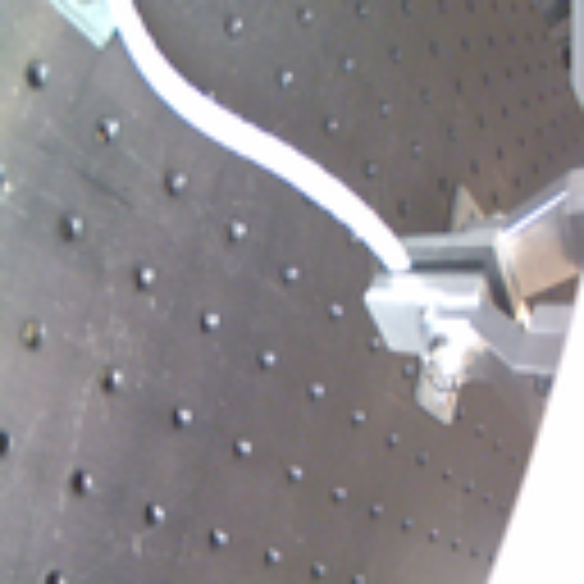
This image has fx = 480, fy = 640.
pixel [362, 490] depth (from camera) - 192 millimeters.
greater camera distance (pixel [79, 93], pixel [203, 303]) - Pixel [203, 303].
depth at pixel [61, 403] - 122 millimeters.
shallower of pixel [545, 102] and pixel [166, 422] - Pixel [166, 422].
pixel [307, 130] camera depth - 176 millimeters.
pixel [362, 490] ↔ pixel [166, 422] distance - 91 millimeters.
